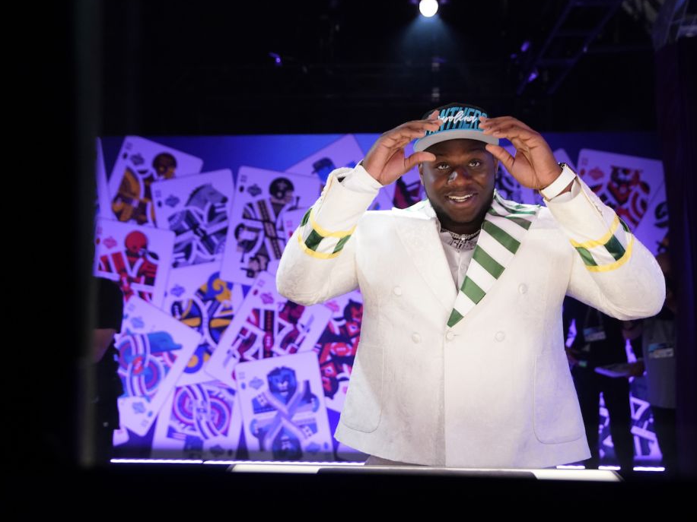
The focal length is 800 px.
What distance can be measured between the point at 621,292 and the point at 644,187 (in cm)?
348

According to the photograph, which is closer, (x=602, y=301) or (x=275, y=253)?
(x=602, y=301)

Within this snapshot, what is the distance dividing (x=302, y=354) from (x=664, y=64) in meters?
2.83

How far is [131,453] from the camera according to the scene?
5438 mm

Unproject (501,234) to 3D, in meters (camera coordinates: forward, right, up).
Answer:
(2.04, 0.39, 0.07)

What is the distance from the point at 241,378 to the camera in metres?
5.36

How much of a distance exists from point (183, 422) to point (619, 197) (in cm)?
321

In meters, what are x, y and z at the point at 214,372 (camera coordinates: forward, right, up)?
(5.37, -0.88, -0.74)

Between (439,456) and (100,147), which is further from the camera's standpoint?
(100,147)

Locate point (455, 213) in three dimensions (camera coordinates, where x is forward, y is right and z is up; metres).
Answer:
(2.11, 0.28, 0.12)

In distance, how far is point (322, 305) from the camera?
543 centimetres

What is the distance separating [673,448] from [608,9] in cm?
259

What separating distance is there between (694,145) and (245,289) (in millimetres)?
2913

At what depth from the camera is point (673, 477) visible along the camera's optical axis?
98 cm

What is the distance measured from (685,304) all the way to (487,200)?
2213 millimetres

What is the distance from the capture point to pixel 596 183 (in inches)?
201

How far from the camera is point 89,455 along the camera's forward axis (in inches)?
185

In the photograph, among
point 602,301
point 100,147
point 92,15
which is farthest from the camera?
point 100,147

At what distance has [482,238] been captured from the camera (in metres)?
2.05

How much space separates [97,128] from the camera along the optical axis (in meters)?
5.50

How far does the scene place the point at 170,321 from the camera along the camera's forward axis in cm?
542

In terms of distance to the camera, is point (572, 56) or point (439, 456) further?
point (572, 56)

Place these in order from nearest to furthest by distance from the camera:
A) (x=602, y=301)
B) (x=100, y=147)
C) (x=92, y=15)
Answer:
(x=602, y=301)
(x=92, y=15)
(x=100, y=147)
